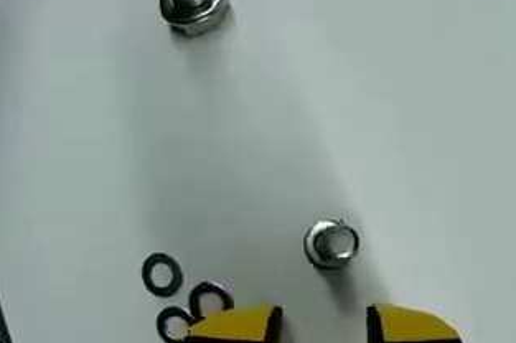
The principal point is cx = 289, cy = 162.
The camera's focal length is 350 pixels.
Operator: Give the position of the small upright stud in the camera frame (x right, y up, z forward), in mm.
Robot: (9, -37, 139)
